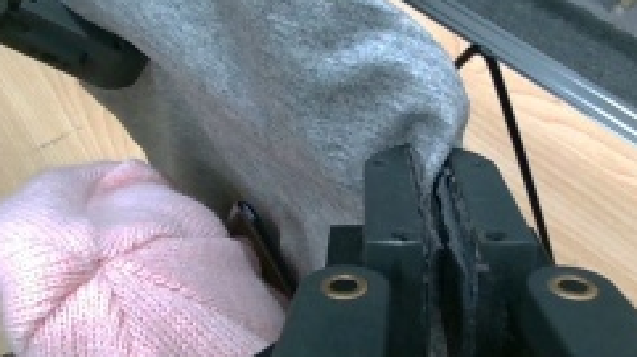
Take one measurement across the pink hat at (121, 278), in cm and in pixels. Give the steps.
True span ≈ 5.5 cm
Edge pixels: (5, 337), (223, 228)
Apparent span = √((223 − 5)² + (337 − 228)²) = 244 px
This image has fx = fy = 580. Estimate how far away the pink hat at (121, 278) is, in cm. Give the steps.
Depth = focal length × true span / apparent span = 580 × 5.5 / 244 = 13.1 cm
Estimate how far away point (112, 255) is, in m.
0.125
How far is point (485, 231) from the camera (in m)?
0.081
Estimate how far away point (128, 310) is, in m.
0.118
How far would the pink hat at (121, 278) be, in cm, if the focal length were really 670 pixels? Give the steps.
Depth = focal length × true span / apparent span = 670 × 5.5 / 244 = 15.1 cm
